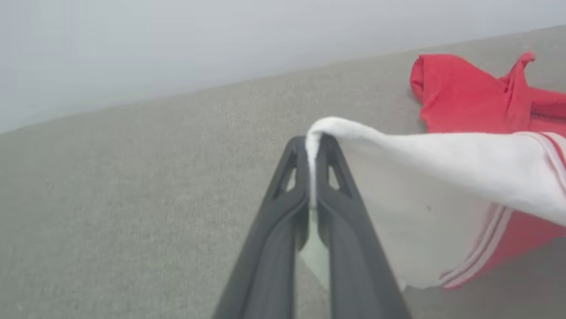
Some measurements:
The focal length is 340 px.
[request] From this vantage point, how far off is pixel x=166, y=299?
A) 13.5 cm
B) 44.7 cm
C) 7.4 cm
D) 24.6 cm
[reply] D)
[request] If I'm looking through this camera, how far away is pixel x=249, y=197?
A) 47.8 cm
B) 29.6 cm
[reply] B)
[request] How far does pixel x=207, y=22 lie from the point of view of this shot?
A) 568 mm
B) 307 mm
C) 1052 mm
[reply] A)
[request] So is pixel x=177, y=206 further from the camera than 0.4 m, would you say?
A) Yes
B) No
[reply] B)
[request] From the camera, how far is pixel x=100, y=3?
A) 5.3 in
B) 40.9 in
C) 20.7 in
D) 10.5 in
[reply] C)
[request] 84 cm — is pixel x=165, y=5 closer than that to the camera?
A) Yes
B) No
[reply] A)
